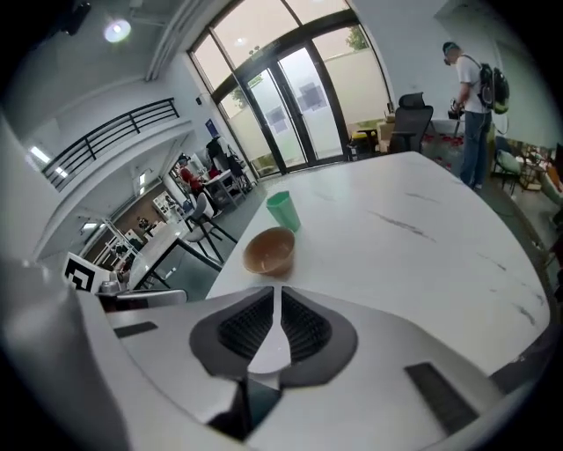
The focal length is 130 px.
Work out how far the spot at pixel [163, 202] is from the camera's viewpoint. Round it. about 5.0 m
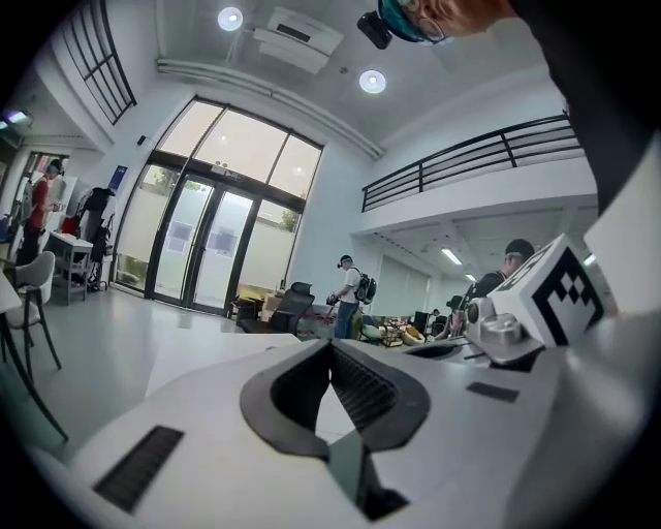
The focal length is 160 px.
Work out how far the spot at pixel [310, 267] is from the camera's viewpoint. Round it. about 3.1 m
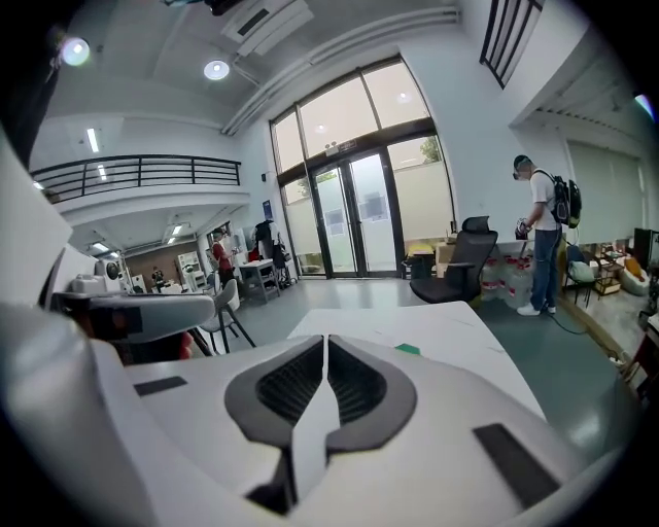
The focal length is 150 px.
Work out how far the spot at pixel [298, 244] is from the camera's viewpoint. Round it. about 3.8 m
